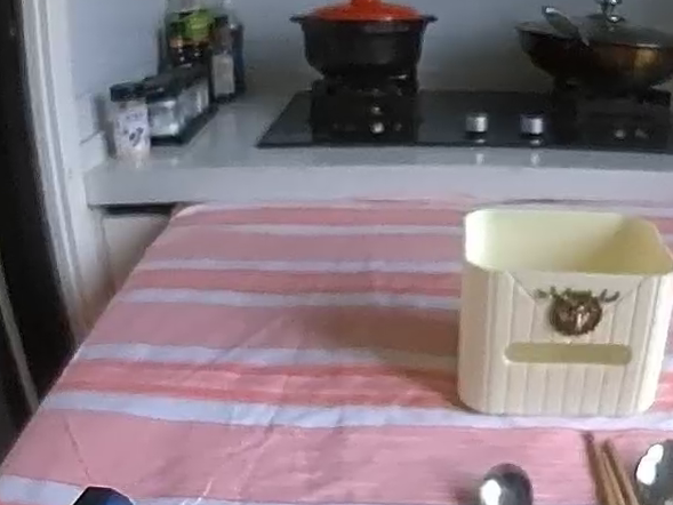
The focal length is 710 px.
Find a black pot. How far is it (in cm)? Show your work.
Position in the image: (367, 34)
Opposite edges: (303, 33), (423, 33)
Size in the image = 423 − 303 = 120 px
Real size ≈ 20.2 cm
Depth = focal length × real size / size in the image = 710 × 20.2 / 120 = 119.5 cm
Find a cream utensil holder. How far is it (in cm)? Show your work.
Position in the image: (563, 297)
Opposite edges: (460, 308), (670, 317)
Size in the image = √((670 − 460)² + (317 − 308)²) = 210 px
Real size ≈ 15.8 cm
Depth = focal length × real size / size in the image = 710 × 15.8 / 210 = 53.4 cm
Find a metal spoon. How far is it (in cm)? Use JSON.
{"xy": [506, 494], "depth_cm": 44.7}
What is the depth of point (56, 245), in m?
0.899
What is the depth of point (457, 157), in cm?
99.5
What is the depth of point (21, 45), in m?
0.769
